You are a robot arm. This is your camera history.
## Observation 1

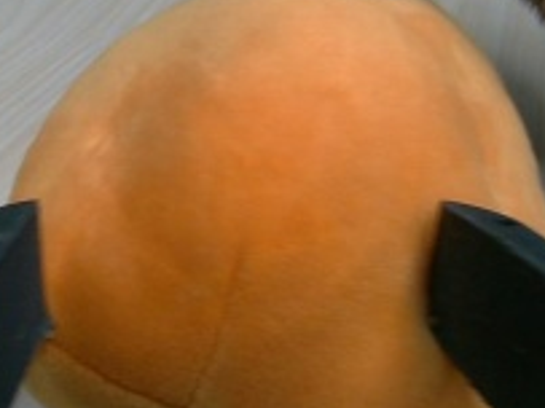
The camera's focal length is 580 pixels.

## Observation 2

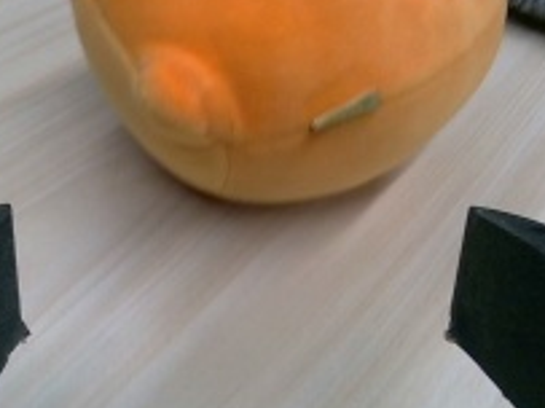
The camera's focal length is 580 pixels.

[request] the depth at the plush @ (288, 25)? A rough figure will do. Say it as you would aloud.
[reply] six inches
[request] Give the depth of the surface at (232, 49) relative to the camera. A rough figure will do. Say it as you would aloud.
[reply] six inches
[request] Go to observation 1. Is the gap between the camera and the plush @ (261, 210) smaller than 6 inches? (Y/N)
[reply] Y
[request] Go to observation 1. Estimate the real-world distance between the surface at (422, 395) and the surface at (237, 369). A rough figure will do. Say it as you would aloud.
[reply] one inch
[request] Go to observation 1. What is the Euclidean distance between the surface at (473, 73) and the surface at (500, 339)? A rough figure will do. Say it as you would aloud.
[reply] two inches
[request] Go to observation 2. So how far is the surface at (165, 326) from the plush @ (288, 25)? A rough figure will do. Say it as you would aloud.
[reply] four inches
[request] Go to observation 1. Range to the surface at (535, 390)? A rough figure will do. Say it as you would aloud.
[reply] three inches
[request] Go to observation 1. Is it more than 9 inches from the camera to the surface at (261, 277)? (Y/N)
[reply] N
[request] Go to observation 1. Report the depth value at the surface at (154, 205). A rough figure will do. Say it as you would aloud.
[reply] four inches
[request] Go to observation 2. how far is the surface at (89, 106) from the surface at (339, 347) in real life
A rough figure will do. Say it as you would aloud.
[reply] six inches
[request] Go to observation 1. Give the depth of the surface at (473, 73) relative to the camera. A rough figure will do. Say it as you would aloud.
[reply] five inches
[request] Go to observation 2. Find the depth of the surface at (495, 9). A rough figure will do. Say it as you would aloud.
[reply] seven inches
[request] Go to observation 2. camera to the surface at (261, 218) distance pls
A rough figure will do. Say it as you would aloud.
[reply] eight inches
